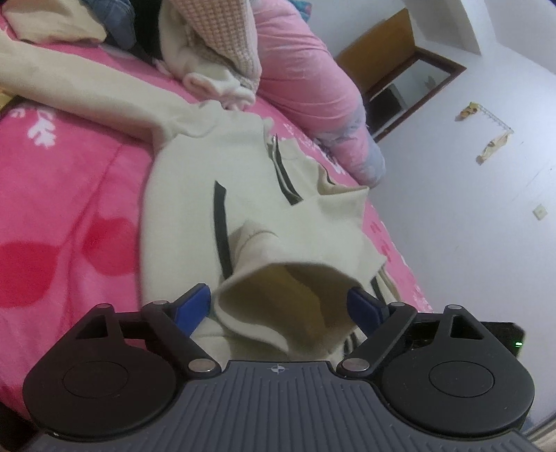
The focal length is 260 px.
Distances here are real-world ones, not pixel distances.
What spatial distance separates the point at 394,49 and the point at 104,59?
8.967 feet

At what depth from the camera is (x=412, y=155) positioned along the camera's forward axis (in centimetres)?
181.4

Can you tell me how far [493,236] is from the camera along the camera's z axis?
45.82 inches

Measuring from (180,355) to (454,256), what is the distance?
169.0cm

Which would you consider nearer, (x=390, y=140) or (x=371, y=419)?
(x=371, y=419)

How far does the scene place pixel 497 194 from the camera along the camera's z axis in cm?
120.7

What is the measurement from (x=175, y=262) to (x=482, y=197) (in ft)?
5.89

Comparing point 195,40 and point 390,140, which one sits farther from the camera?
point 390,140

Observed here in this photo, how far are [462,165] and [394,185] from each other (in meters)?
0.57

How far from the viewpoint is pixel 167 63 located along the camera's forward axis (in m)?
0.37

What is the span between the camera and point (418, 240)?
1.55 meters

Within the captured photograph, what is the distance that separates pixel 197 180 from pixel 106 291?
0.14 meters

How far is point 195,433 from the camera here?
1.51 inches

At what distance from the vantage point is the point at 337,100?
781mm

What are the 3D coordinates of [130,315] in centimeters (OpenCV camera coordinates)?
(-5.6, 3.2, 8.2)

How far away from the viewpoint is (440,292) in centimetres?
132.0

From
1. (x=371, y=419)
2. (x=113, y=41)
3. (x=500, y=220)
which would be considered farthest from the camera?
(x=500, y=220)

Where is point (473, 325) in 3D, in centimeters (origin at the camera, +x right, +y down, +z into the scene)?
(6.9, 3.4, 6.9)

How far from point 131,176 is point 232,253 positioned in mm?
108

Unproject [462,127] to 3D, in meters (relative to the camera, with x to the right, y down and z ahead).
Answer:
(1.411, -0.781, 1.517)

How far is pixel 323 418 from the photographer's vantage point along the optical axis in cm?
4.4

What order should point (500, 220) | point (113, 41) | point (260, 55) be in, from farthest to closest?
point (500, 220) > point (260, 55) > point (113, 41)

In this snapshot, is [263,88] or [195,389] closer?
[195,389]
